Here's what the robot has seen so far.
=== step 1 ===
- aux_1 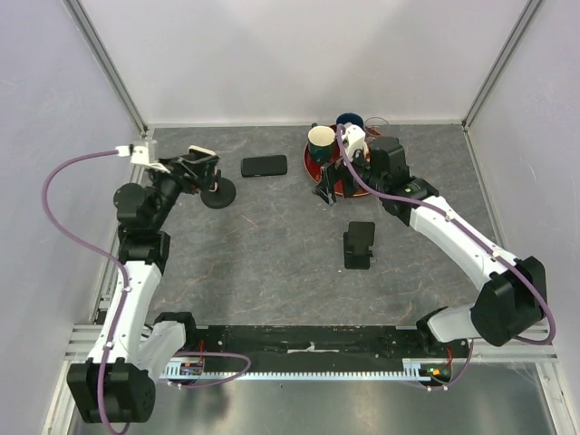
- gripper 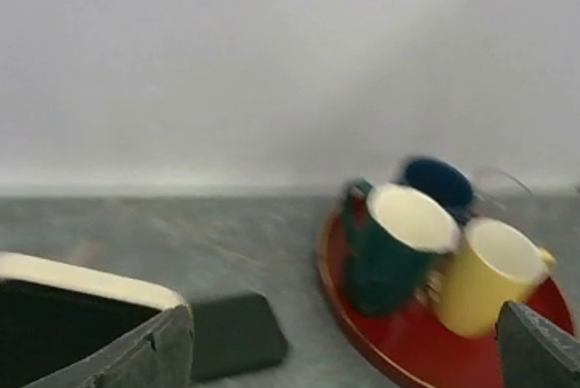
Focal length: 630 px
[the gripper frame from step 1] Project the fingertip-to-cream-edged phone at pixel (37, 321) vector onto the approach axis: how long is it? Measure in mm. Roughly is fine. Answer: 39 mm
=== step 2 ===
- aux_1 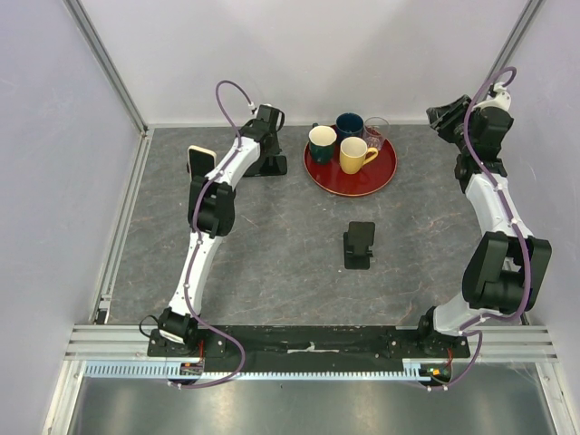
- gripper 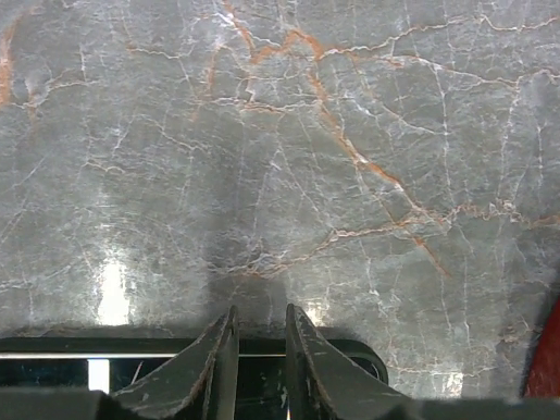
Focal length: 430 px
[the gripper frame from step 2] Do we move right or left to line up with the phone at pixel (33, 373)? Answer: left
